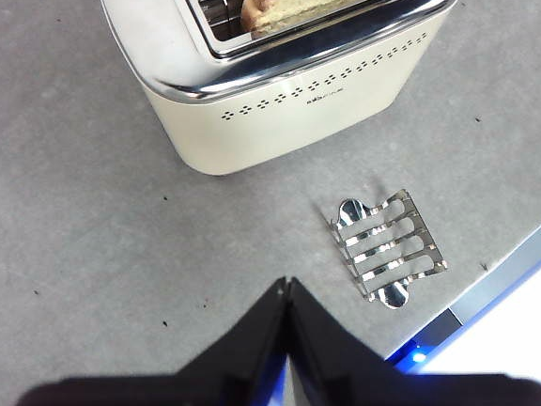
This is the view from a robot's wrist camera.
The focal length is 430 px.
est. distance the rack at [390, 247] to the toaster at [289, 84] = 21.8 cm
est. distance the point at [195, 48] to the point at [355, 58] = 11.1 cm
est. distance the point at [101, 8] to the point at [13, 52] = 10.5 cm
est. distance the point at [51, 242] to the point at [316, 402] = 40.7 cm
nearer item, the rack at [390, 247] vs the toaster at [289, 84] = the toaster
